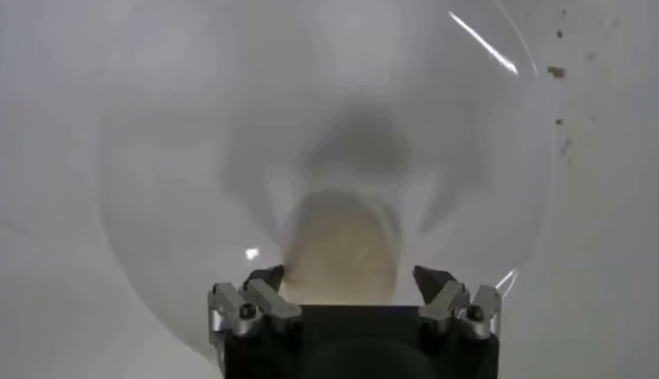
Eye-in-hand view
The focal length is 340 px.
Compute the depth of the spot at pixel (x=131, y=232) in camera coordinates.
A: 0.145 m
B: 0.412 m
C: 0.244 m
C: 0.244 m
What's the distance from my viewpoint to the spot at pixel (x=89, y=245)?
A: 0.115 m
B: 0.169 m
C: 0.247 m
C: 0.247 m
Could you estimate how far the spot at pixel (x=582, y=72) is from the camera?
A: 0.267 m
B: 0.550 m
A: 0.267 m
What depth would a depth sensor at the camera report for the spot at pixel (x=4, y=229)?
A: 0.718 m
B: 0.500 m
C: 0.243 m
D: 0.349 m
C: 0.243 m
please estimate depth for the spot at pixel (x=87, y=227)
A: 0.129 m
B: 0.068 m
C: 0.246 m
C: 0.246 m
I want to know how far the spot at pixel (x=57, y=288) is from the camera.
A: 0.246 m
B: 0.116 m
A: 0.246 m
Please give distance of the spot at pixel (x=89, y=245) from the spot at pixel (x=87, y=227).
0.013 m.
